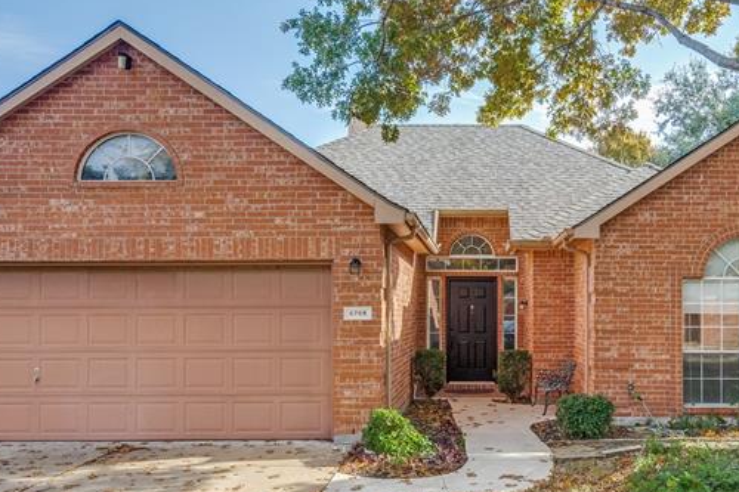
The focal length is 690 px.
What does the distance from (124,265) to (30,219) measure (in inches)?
56.3

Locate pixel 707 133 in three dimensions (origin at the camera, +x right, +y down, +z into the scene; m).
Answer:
(16.43, -5.49, 31.48)

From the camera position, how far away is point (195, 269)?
10795mm

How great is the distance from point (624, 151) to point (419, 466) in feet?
21.4

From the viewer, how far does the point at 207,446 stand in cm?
1034

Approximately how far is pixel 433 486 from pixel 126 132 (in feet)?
21.9

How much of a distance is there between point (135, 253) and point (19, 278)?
1.90 m

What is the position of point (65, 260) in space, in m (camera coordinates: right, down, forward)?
(-4.16, 0.22, 10.84)

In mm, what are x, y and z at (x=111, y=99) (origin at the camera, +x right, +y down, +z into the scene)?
(-3556, -2084, 10859)

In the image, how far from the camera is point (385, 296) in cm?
1038

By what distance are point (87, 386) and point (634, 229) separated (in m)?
8.59

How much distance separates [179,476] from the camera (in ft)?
28.9

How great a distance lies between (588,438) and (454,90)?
5559 mm

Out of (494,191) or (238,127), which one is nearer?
(238,127)

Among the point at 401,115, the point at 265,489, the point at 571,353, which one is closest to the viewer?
the point at 265,489

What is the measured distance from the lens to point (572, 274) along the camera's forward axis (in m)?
13.3

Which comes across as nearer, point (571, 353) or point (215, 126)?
point (215, 126)

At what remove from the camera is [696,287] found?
10633 millimetres

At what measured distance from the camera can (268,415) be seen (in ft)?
34.3

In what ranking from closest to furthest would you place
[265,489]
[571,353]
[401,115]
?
[265,489]
[401,115]
[571,353]

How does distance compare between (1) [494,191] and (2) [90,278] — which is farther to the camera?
(1) [494,191]

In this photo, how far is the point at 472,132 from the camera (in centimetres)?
1868

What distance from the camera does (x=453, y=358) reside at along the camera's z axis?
15306 millimetres
